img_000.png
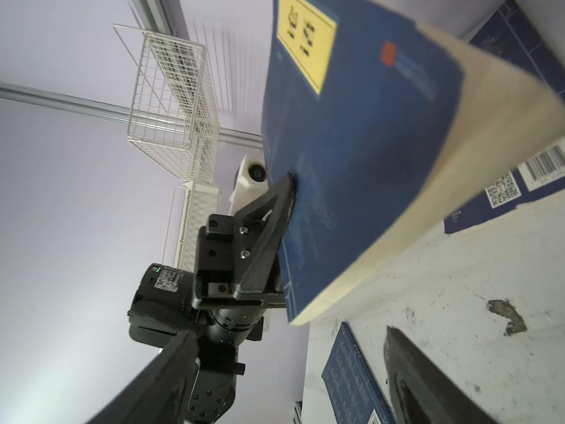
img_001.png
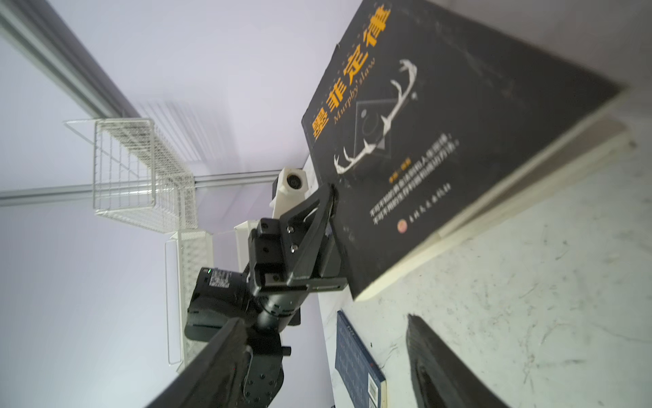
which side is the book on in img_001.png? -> Right.
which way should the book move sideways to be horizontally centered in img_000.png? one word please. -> Left.
